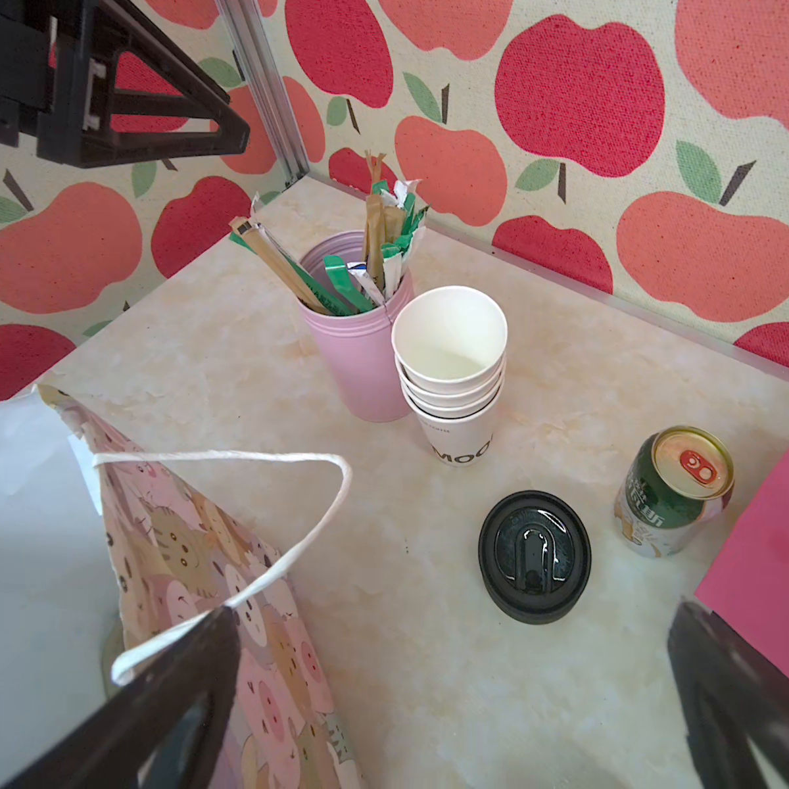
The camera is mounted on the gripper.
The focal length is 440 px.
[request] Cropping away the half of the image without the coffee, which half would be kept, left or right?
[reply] right
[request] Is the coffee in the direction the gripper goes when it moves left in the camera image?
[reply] no
